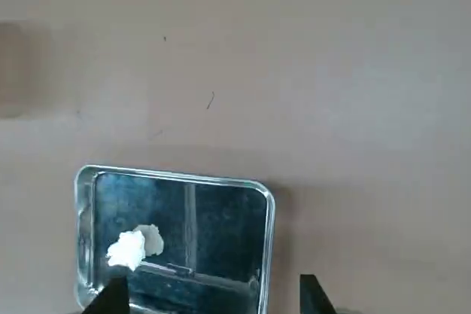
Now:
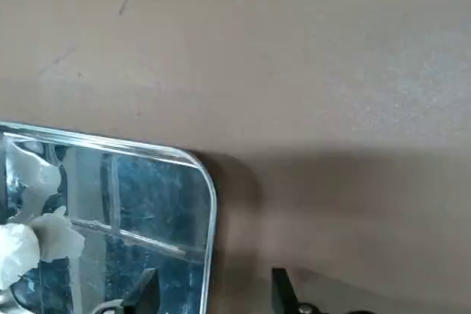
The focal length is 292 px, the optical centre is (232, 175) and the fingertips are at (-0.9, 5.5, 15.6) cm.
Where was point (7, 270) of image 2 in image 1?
[136, 259]
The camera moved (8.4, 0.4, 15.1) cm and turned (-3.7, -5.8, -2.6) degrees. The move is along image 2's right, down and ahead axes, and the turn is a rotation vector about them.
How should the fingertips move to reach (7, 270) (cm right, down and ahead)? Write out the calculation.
Match in image 1: (136, 259)
Lens distortion: small
Without the rotation = (136, 259) rotated by (3.7, 5.8, 2.6) degrees = (166, 233)
Shift in x = 166 - 7 = 159 px
Pixels from centre = 166 - 232 = -66 px
Depth = (focal length * move right - pixels from centre * move ahead) / shift = (292 * 8.4 - (-66) * 15.1) / 159 = (2452.8 - (-996.6)) / 159 = 3449.4 / 159 = 21.7 cm
Right of the camera ~ -16.9 cm
Down from the camera ~ 7.2 cm
From the fingertips = (right, down, depth) - fingertips = (-16.9, 7.2, 21.7) - (-0.9, 5.5, 15.6) = (-16.0, 1.7, 6.1) cm
Would the fingertips close on that exact spot? no
